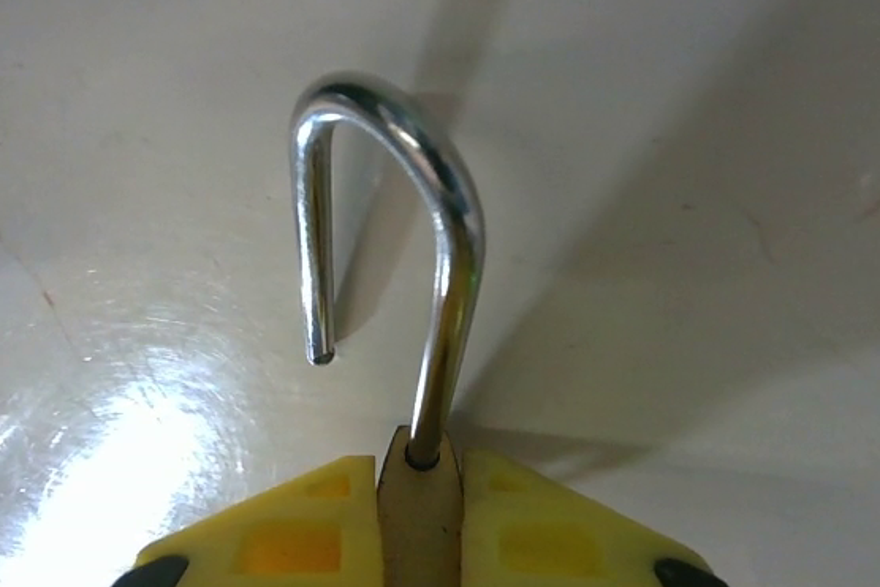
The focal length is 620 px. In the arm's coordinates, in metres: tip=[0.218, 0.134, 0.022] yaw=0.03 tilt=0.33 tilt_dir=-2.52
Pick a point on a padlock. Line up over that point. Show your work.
Padlock: pixel (458, 284)
Going straight down, the gripper lands at: (436, 437)
Error right in the picture ≈ 0.004 m
Error up in the picture ≈ 0.042 m
Picture right, in the arm's axes = (cos(yaw), sin(yaw)) = (cos(0.03), sin(0.03)) = (1.000, 0.030)
Picture up, in the arm's axes = (-sin(yaw), cos(yaw)) = (-0.030, 1.000)
Move = error right × picture right + error up × picture up = 0.004 × (1.000, 0.030) + 0.042 × (-0.030, 1.000) = (0.003, 0.042) m
Target = tip + move = (0.218, 0.134) + (0.003, 0.042) = (0.221, 0.176) m
Length of the move = √(0.003² + 0.042²) = 0.042 m
Already lined up (within 0.02 m)? 0.042 ≥ 0.02, so no
